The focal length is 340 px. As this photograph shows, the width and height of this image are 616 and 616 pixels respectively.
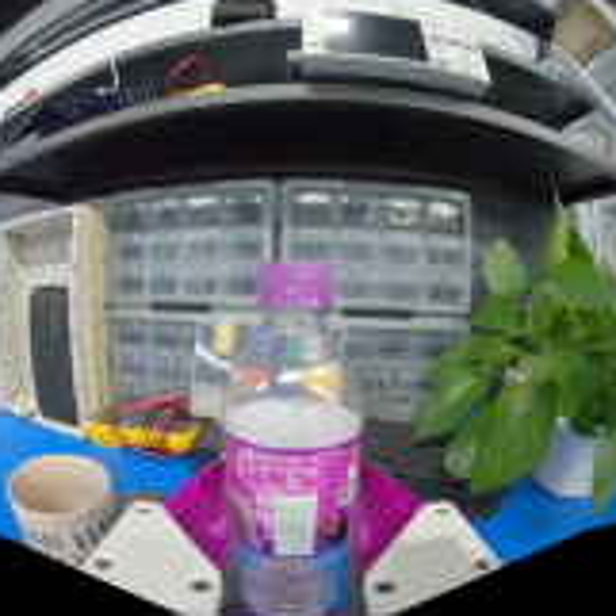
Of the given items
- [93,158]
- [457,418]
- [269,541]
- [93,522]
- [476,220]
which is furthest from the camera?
[476,220]

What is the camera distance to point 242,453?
109 mm

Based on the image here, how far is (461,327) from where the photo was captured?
446 millimetres

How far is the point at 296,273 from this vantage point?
0.12 m

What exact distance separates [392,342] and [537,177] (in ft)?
1.32

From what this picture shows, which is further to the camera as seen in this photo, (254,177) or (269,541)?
(254,177)

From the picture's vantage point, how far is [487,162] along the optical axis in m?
0.44

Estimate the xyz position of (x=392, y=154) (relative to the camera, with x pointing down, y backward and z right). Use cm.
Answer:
(-24.7, -48.9, 13.8)

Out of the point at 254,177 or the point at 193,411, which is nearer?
the point at 193,411

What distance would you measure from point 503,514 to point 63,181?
0.90 m

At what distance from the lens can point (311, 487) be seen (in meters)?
0.10

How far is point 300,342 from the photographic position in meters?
0.12

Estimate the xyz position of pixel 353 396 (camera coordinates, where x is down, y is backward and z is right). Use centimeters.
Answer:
(3.2, -11.9, 1.7)

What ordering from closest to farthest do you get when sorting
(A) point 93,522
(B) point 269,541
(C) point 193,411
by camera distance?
(B) point 269,541 < (A) point 93,522 < (C) point 193,411

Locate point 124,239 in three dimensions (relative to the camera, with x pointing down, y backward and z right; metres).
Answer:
(-0.112, -0.462, -0.286)

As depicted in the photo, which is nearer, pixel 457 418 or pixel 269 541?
pixel 269 541

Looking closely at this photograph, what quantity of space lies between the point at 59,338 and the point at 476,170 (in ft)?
2.38

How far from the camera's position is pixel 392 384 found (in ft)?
1.51

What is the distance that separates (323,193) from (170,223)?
228mm

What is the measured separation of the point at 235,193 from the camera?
44.8cm

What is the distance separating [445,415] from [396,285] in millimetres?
210

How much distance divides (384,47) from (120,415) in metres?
0.57

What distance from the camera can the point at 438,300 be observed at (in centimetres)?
44.9
